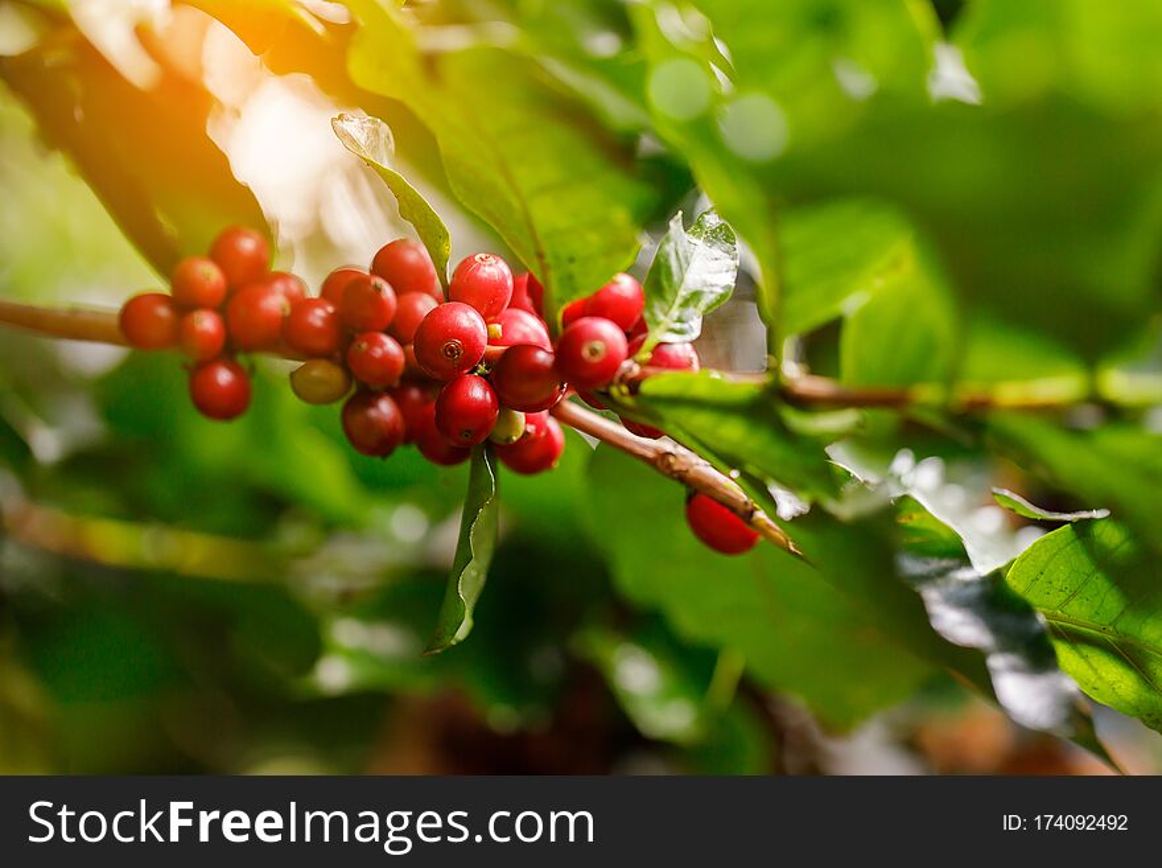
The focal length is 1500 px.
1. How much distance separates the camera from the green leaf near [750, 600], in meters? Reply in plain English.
The green leaf near [750, 600] is at a depth of 0.376 meters.
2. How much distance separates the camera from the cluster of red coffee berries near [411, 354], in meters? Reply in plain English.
The cluster of red coffee berries near [411, 354] is at a depth of 0.284 meters.
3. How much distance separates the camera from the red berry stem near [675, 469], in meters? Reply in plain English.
The red berry stem near [675, 469] is at a depth of 0.279 meters.
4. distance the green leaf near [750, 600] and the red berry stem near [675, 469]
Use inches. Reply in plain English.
The Euclidean distance from the green leaf near [750, 600] to the red berry stem near [675, 469] measures 4.2 inches.
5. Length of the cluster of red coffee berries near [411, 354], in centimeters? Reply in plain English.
The longest visible dimension of the cluster of red coffee berries near [411, 354] is 12.5 centimeters.
